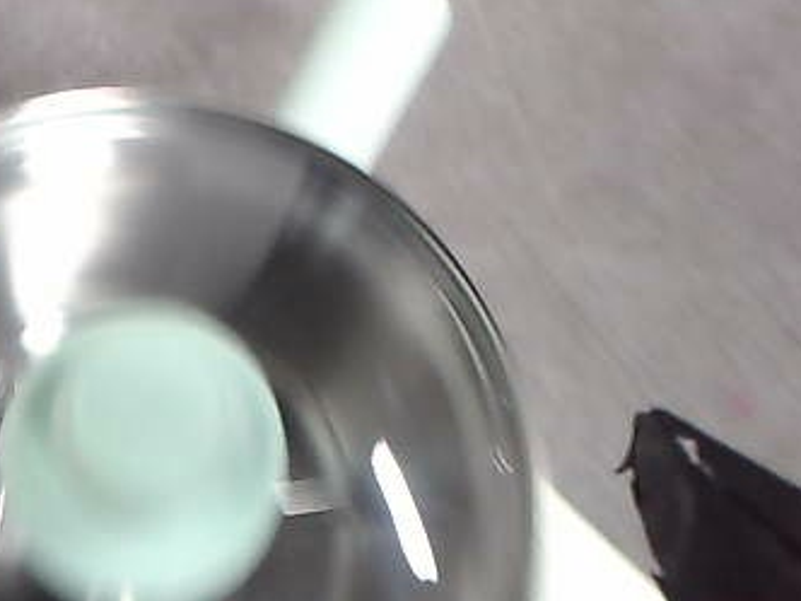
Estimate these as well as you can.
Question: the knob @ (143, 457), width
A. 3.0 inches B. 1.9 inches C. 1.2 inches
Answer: B

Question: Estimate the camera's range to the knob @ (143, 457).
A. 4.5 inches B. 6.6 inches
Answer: B

